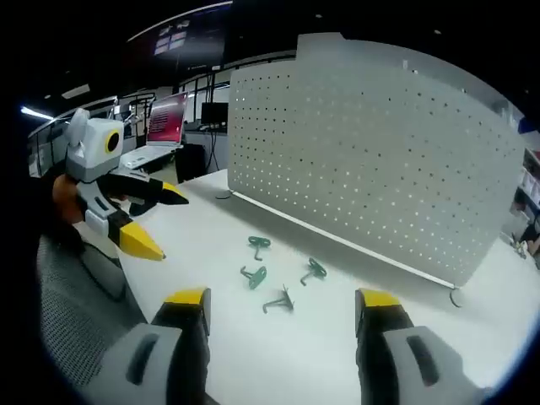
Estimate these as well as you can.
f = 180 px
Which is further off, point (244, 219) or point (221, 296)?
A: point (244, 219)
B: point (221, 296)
A: point (244, 219)
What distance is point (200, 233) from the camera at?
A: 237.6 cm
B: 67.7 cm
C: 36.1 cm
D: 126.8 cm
C: 36.1 cm
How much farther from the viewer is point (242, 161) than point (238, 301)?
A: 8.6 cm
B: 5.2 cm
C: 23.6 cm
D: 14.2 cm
C: 23.6 cm
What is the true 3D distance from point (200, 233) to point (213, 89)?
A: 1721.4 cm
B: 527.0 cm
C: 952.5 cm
B: 527.0 cm
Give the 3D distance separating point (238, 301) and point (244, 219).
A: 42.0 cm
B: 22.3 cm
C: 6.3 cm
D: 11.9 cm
B: 22.3 cm
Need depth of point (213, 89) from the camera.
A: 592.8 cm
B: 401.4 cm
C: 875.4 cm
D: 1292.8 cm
B: 401.4 cm
